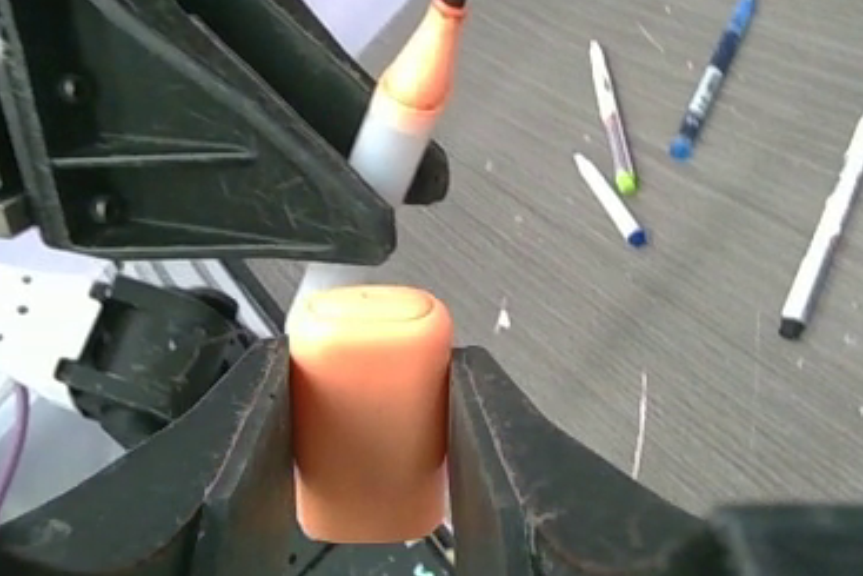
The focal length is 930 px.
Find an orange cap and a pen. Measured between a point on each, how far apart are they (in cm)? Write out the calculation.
Orange cap: pixel (368, 346), depth ≈ 12.9 cm
Pen: pixel (838, 205), depth ≈ 43.3 cm
Gap in the image plane ≈ 21.9 cm
Depth gap = 43.3 − 12.9 = 30.4 cm
Straight-line distance = √(gap in the image plane² + depth gap²) = √(21.9² + 30.4²) = 37.5 cm
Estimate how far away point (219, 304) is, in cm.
52.2
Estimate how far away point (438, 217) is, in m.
0.608
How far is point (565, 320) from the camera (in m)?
0.503
